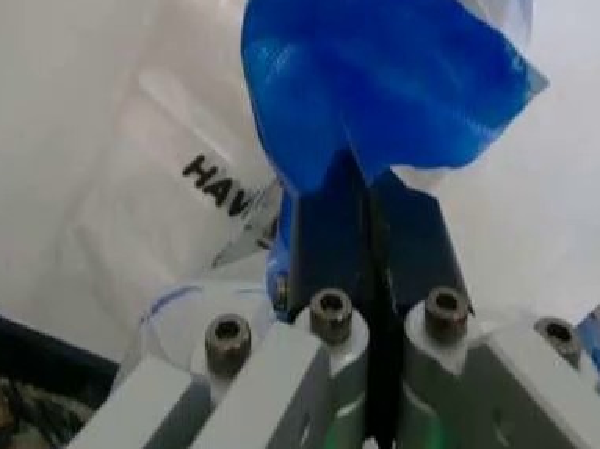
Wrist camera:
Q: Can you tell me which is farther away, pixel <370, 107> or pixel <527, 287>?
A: pixel <527, 287>
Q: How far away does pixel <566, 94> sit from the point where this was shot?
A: about 46.7 cm
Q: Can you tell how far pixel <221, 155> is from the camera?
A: about 31.4 cm
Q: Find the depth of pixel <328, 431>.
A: about 8.8 cm
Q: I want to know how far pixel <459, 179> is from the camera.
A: about 49.2 cm
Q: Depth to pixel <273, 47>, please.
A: about 12.1 cm
